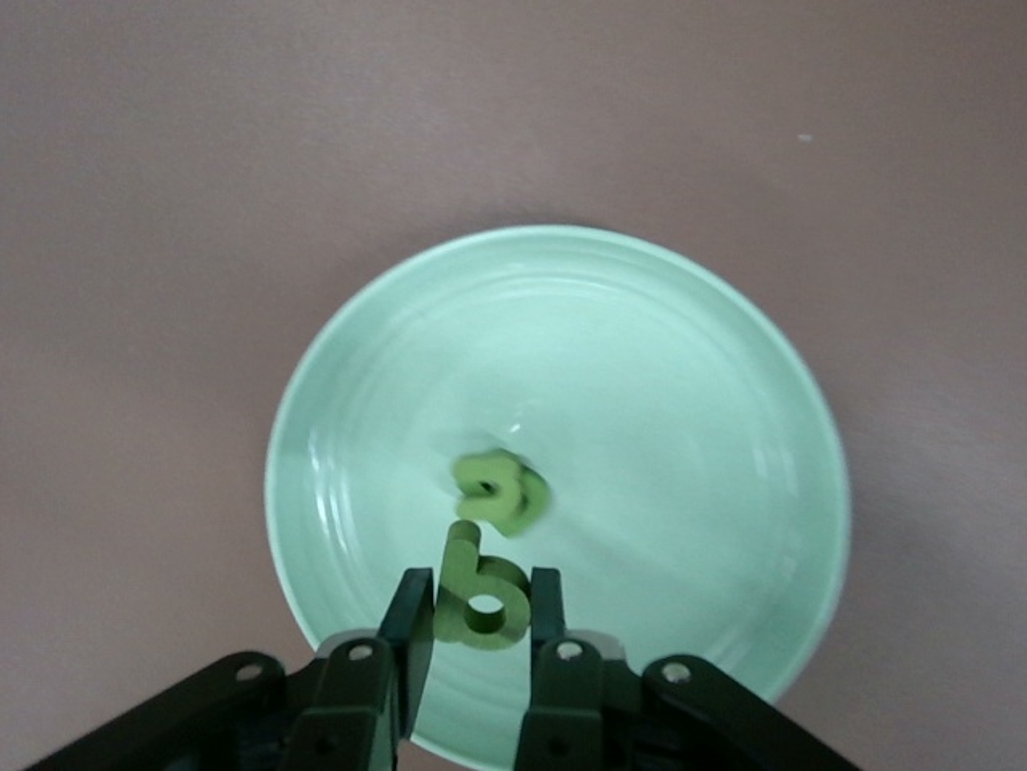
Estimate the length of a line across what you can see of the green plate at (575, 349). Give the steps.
Real size: about 19.1 cm
Edge pixels: (277, 417), (846, 482)
Size in pixels = sqrt((846 - 277)^2 + (482 - 417)^2) = 573 px
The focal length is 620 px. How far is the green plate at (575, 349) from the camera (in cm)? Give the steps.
Depth = focal length * real size / size in pixels = 620 * 19.1 / 573 = 20.7 cm
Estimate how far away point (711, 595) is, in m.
0.23
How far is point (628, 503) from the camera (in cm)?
23.3
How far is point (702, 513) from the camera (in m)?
0.23
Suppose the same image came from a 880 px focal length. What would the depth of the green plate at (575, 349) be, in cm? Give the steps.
Depth = focal length * real size / size in pixels = 880 * 19.1 / 573 = 29.3 cm
